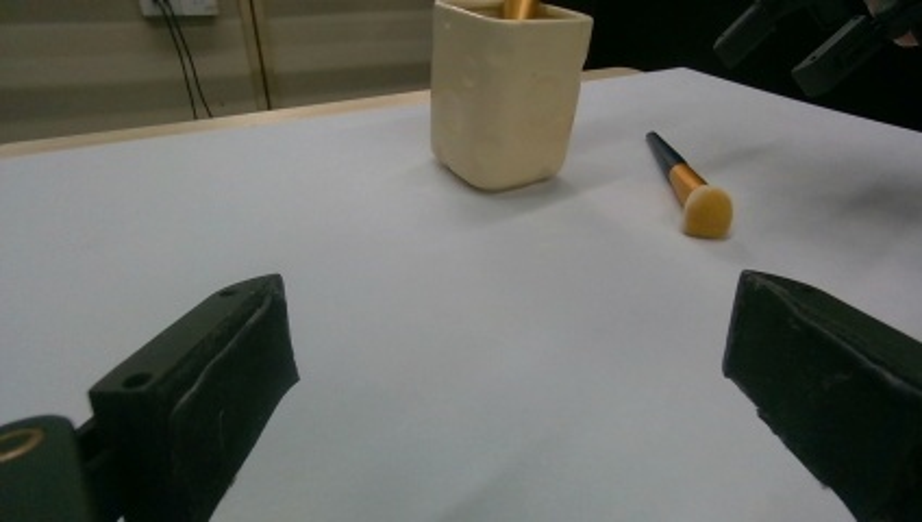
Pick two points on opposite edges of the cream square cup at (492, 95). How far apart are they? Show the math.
True size ≈ 9.7 cm
Edge pixels: (431, 93), (576, 98)
Apparent size = sqrt((576 - 431)^2 + (98 - 93)^2) = 145 px
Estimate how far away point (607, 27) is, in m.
1.34
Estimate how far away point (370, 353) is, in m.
0.20
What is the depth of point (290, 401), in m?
0.18
